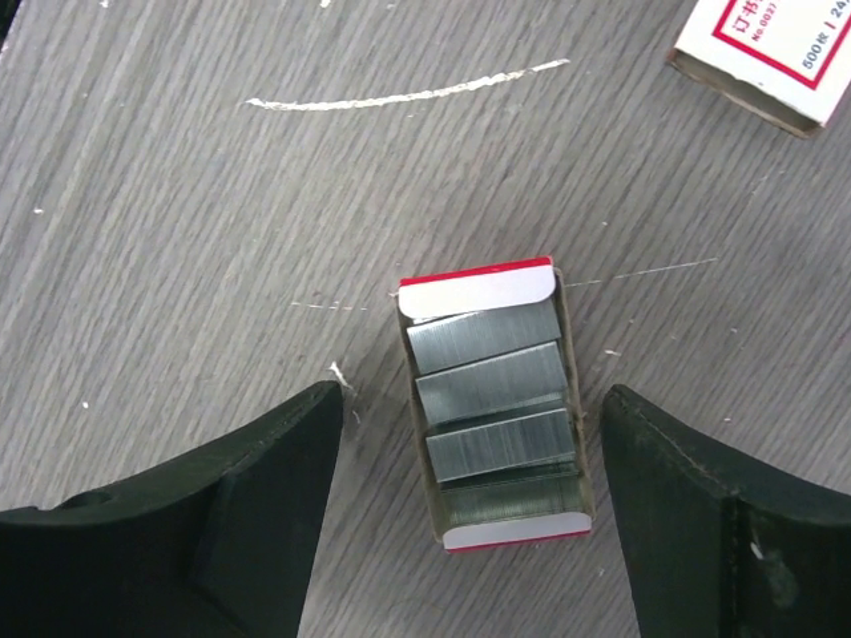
Estimate the straight-line distance from the gripper tips to the box at (773,49).
Answer:
around 107 mm
